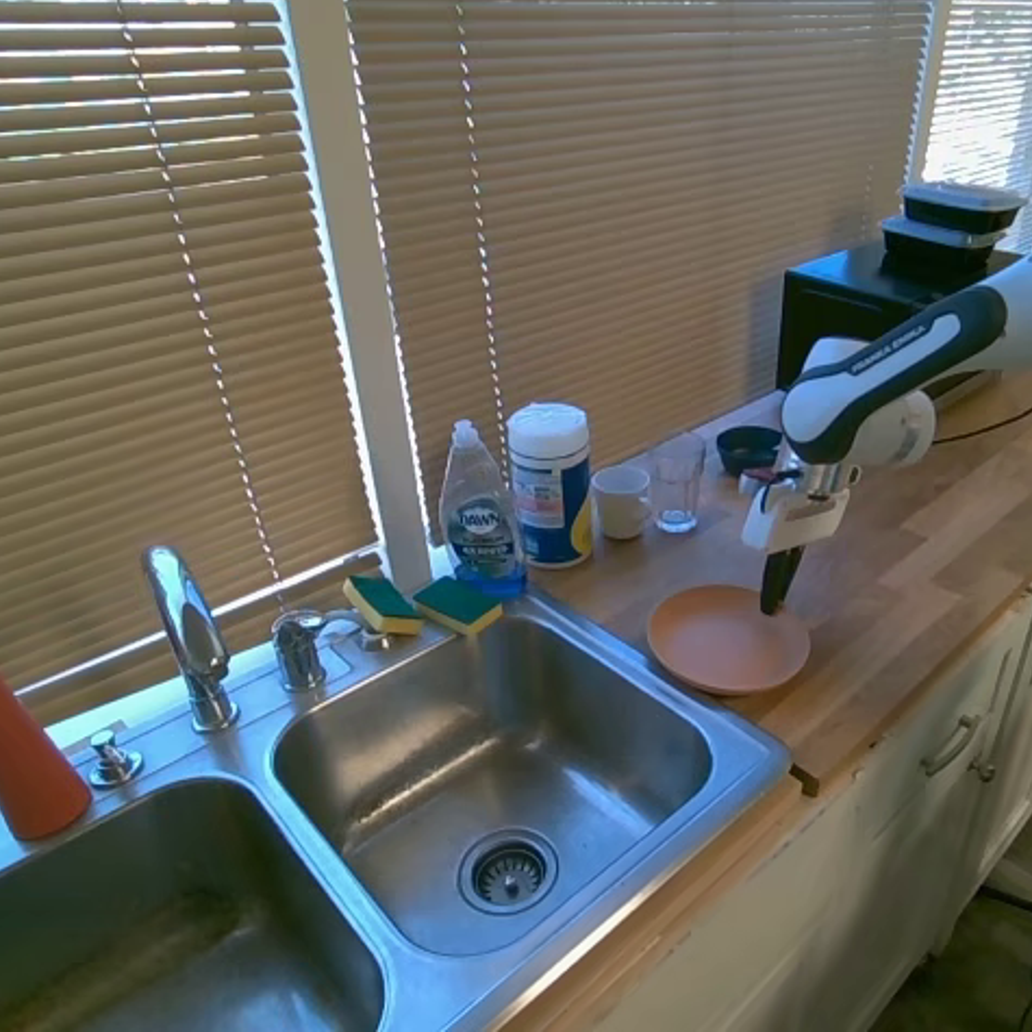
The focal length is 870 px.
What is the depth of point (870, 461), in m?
0.927
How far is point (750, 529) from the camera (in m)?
1.002
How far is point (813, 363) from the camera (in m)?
1.000
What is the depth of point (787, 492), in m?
0.994
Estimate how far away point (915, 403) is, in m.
0.925
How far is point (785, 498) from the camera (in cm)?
99.0
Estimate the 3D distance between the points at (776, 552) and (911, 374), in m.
0.323
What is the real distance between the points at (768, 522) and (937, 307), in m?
0.304
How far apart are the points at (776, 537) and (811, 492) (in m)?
0.075
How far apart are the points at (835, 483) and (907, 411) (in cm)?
13.9
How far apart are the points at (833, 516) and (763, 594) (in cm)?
13.6
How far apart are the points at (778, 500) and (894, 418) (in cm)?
15.7
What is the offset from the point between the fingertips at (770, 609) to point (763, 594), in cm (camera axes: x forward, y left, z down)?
-1.5, 1.1, -2.1
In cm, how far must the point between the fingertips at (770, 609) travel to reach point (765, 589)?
3.4
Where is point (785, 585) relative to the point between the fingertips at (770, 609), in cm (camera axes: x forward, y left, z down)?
-1.1, -1.7, -3.1
